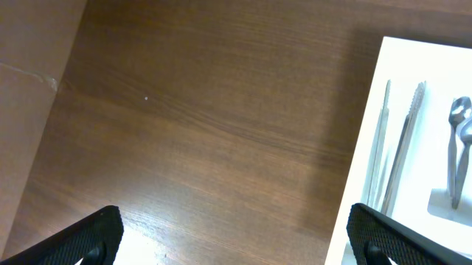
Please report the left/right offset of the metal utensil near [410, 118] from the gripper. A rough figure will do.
right 10in
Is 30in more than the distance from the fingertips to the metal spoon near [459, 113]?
yes
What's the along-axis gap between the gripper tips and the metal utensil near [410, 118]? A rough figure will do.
10in
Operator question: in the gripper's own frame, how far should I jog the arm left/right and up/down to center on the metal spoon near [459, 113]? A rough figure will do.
right 12in and down 2in
